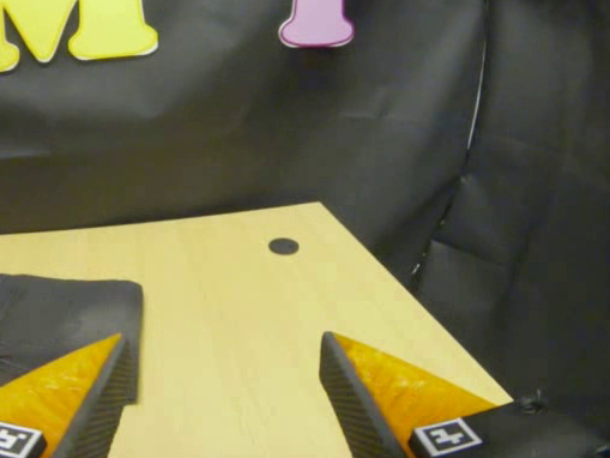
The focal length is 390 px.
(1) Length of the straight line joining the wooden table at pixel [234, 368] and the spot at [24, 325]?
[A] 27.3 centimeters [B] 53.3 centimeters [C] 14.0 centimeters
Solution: A
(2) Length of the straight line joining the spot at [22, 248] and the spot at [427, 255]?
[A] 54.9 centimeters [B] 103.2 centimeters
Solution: B
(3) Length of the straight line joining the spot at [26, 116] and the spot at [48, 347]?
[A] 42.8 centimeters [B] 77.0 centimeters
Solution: A
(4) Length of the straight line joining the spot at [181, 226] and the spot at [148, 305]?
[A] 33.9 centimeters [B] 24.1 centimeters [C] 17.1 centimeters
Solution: B
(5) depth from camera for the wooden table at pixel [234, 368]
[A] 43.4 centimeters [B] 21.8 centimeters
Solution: A
